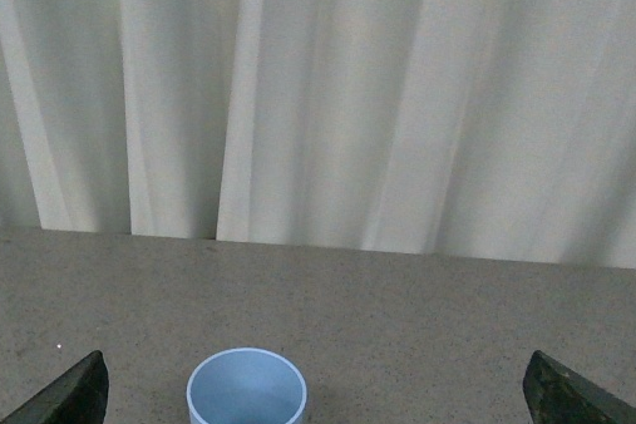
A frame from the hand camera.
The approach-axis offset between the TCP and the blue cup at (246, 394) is 201 millimetres.
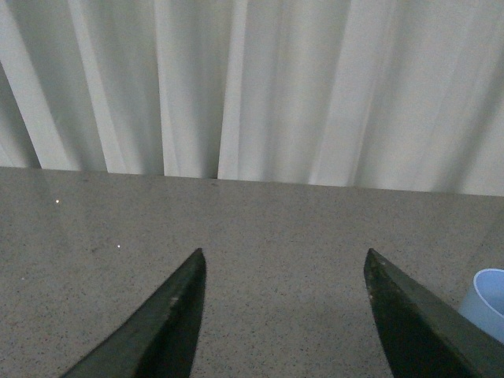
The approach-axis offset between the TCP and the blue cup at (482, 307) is 131 millimetres.
